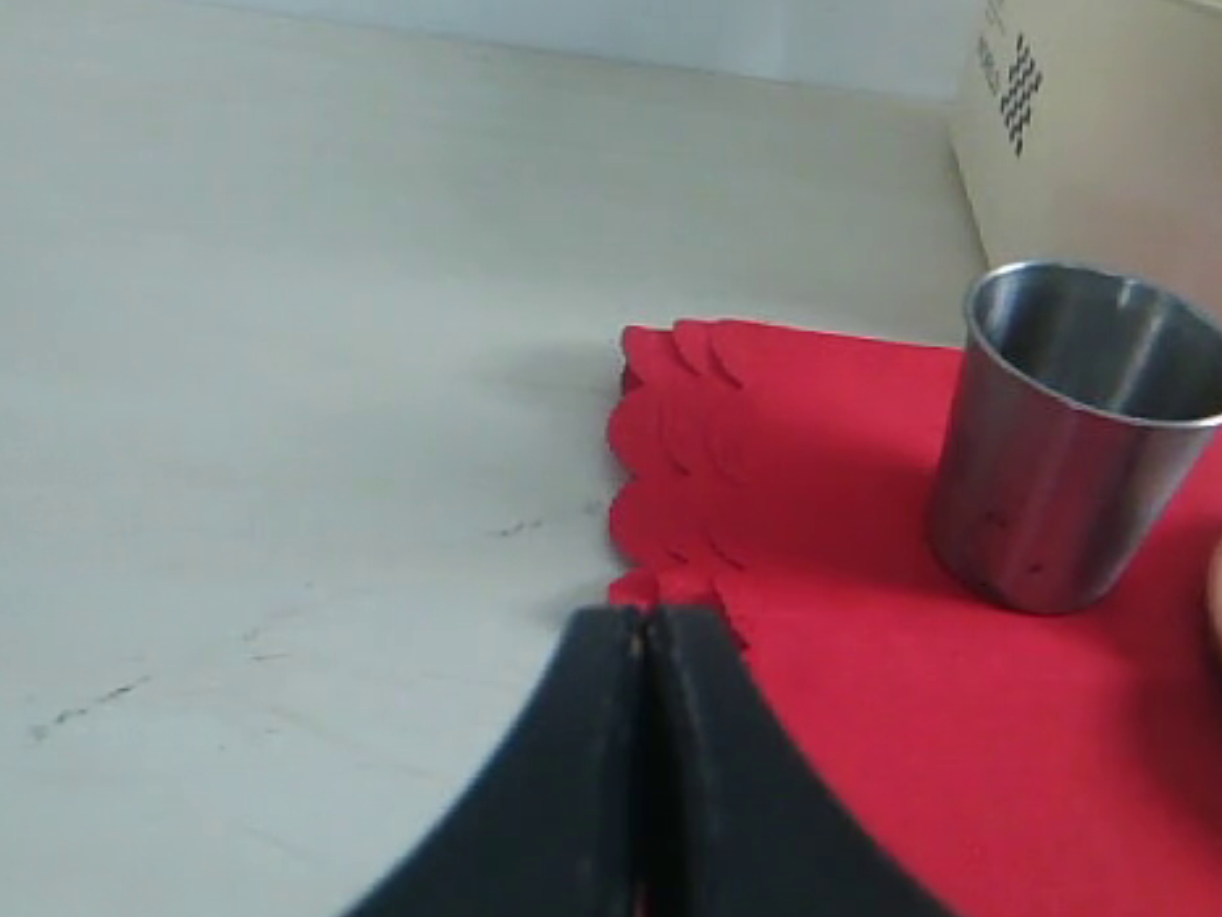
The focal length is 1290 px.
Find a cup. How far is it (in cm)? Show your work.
Location: (1099, 382)
Edges: (947, 563), (1153, 288)
Apparent span = √((1153 - 947)² + (563 - 288)²) = 344 px
True span ≈ 9.6 cm
Depth = focal length · true span / apparent span = 1290 · 9.6 / 344 = 36.0 cm
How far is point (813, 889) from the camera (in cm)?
7.3
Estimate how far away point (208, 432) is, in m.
0.389
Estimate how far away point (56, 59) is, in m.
0.581
